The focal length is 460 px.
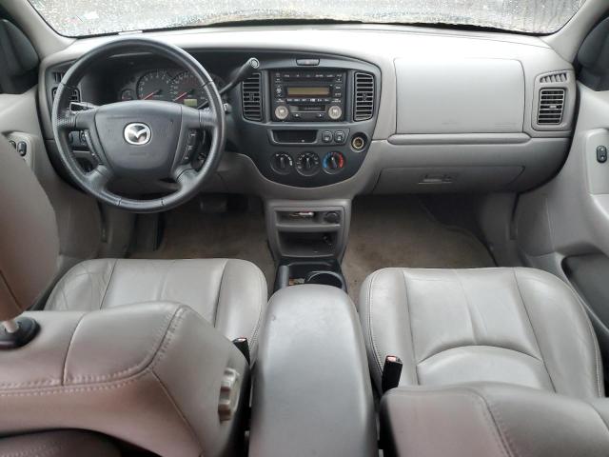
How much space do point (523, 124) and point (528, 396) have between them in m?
1.43

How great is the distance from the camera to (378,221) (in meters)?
2.46

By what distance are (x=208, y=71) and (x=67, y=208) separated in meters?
0.79

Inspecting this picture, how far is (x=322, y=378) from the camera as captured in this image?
0.81 metres

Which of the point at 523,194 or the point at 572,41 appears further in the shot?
the point at 523,194

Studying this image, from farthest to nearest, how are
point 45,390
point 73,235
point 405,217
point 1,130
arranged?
point 405,217, point 73,235, point 1,130, point 45,390

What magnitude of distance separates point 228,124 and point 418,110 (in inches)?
27.8

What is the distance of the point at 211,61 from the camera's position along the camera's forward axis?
1.68m

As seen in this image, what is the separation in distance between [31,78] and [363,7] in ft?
4.16

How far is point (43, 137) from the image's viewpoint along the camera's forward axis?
1.73m

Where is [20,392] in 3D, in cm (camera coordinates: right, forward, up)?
(-33, 54, -19)

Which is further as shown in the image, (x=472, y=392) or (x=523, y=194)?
(x=523, y=194)

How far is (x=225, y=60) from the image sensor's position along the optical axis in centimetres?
167

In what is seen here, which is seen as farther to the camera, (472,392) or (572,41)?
(572,41)

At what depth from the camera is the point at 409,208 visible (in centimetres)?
249

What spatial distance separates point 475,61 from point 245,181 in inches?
38.9

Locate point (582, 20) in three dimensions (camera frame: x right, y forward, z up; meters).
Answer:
(0.98, 1.62, 0.73)

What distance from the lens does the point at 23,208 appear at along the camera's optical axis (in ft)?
1.72

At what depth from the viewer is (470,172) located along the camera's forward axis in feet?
6.20

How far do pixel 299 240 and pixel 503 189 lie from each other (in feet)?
3.03

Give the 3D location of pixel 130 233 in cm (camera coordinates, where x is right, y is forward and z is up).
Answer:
(-86, 228, -3)

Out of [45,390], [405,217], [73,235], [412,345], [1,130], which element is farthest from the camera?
[405,217]

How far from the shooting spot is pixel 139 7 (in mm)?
1751
